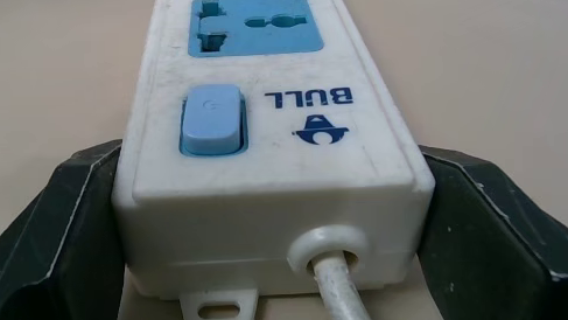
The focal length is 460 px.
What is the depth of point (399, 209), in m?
0.08
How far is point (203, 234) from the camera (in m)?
0.08
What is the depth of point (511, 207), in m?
0.07
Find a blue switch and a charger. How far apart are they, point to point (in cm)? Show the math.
Blue switch: pixel (212, 112), depth ≈ 8.4 cm
Charger: pixel (272, 165), depth ≈ 7.8 cm
Difference in the image plane ≈ 1.4 cm
Depth difference = 8.4 - 7.8 = 0.6 cm
Distance = sqrt(difference in the image plane^2 + depth difference^2) = sqrt(1.4^2 + 0.6^2) = 1.5 cm
